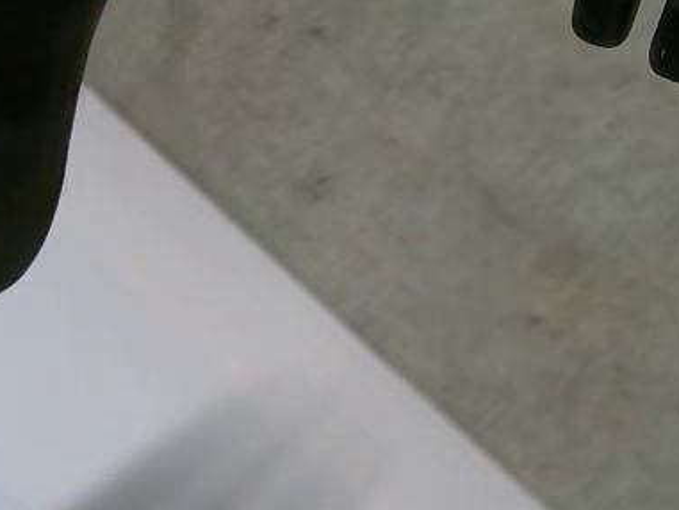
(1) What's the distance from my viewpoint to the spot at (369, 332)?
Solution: 578 millimeters
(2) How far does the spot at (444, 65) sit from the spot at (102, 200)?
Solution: 269 millimeters
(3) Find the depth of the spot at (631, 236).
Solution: 496 millimeters
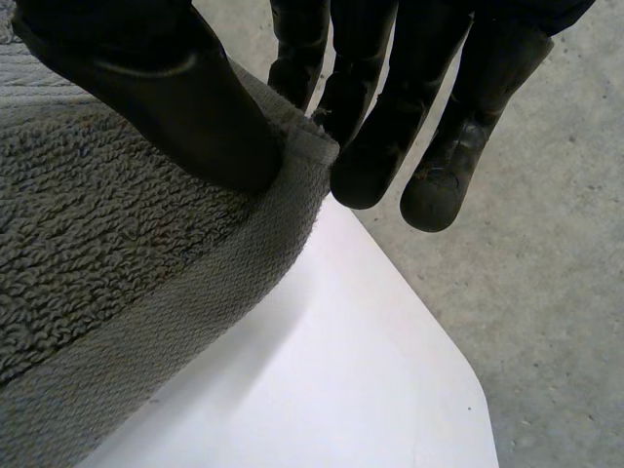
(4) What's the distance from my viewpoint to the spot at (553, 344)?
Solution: 507 millimeters
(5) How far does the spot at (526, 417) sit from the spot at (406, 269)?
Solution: 270 millimeters
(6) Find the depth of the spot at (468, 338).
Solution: 541 millimeters
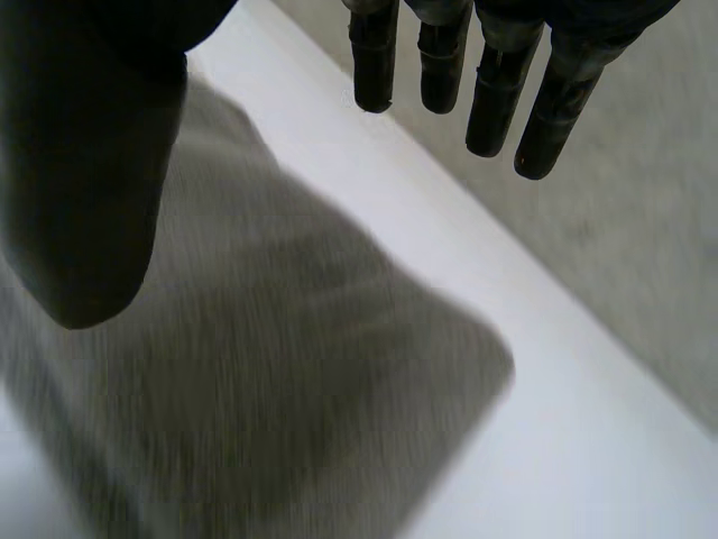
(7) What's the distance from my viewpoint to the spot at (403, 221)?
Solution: 520 millimeters
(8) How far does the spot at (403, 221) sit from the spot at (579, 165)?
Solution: 269 millimeters
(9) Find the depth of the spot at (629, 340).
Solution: 586 millimeters
